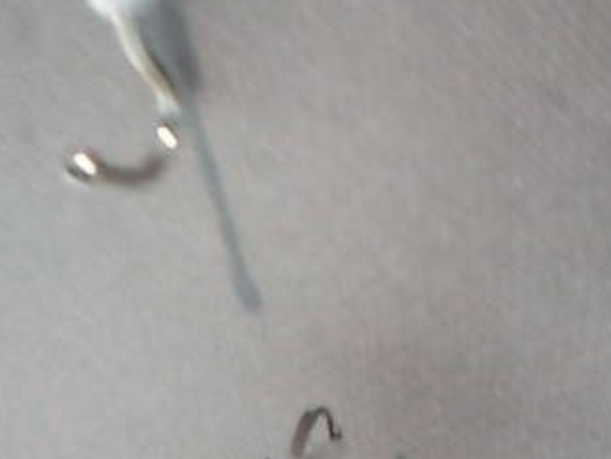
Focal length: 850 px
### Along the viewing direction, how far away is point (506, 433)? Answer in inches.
5.0 in

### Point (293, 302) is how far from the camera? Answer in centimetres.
12.3 cm

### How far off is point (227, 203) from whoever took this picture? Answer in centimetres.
11.3 cm

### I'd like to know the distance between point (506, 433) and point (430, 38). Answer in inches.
2.6 in

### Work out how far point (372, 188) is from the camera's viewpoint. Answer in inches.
4.0 in

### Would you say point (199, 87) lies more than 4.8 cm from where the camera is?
Yes

